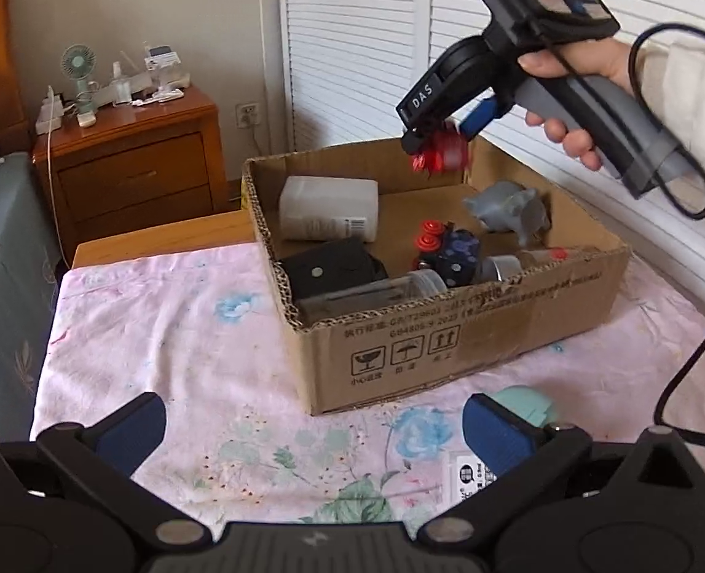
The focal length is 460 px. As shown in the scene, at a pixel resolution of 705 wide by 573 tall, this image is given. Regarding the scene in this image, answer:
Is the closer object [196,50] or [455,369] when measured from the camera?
[455,369]

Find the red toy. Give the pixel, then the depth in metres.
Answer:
(442, 152), 0.353 metres

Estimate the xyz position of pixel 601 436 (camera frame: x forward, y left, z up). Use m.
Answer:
(0.259, -0.167, -0.097)

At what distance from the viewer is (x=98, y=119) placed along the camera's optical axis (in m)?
1.00

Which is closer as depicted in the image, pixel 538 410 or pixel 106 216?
pixel 538 410

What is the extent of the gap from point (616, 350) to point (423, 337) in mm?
180

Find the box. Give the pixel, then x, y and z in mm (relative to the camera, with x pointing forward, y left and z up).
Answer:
(442, 356), at (278, -56, -43)

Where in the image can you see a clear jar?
[417,284]

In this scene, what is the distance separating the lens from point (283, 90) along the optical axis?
146.8cm

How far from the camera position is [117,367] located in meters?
0.30

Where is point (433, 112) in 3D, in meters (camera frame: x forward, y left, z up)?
(0.288, -0.055, 0.116)

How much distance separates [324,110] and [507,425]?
130.4 cm

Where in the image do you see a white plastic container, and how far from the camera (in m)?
[329, 208], 0.383 m

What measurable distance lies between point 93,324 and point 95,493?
0.32 m

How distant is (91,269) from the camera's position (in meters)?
0.39

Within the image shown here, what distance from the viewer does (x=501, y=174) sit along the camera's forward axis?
444 mm

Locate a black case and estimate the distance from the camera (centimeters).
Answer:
[332, 269], 33.0 centimeters

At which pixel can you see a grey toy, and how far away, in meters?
(507,208), 0.368 meters

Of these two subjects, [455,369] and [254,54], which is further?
[254,54]

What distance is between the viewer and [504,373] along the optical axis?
1.001 feet

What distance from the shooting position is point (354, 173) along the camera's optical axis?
1.505 ft

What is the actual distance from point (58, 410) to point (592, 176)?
0.67m

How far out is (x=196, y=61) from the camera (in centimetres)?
129.2
